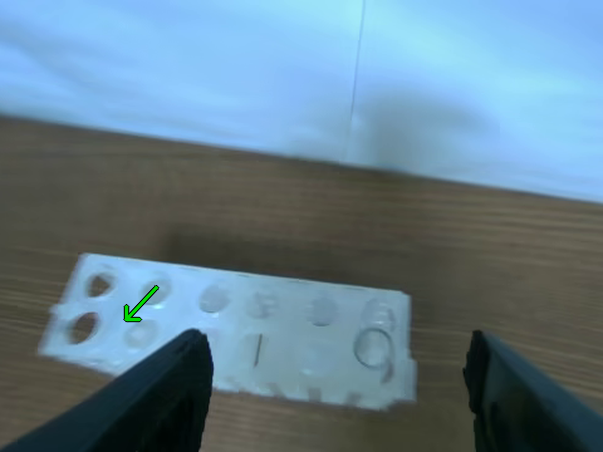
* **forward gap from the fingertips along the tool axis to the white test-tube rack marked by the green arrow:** 3.0 inches
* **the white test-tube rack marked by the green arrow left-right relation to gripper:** left
